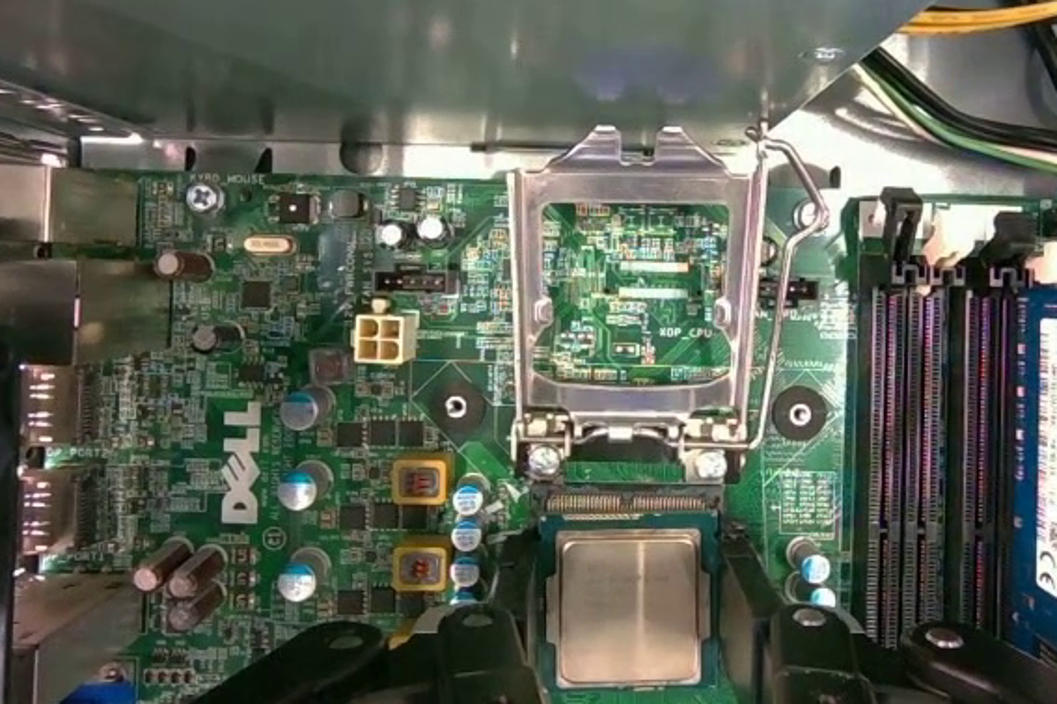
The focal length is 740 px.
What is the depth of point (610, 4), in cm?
8.1
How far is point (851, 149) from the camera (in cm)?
17.3
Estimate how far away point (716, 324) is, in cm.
15.9
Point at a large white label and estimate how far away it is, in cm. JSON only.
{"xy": [1054, 475], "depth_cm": 14.2}
